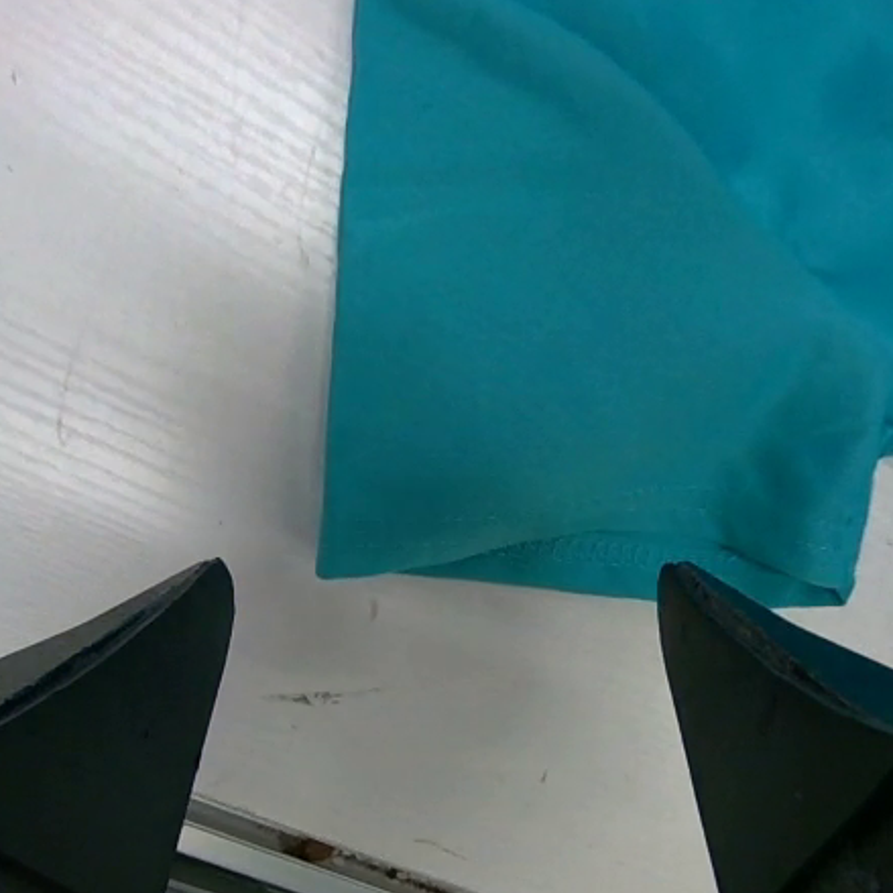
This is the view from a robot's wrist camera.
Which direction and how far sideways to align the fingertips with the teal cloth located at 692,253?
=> It comes to 5.7 centimetres to the right.
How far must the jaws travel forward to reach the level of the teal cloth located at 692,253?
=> Something like 8.6 centimetres.
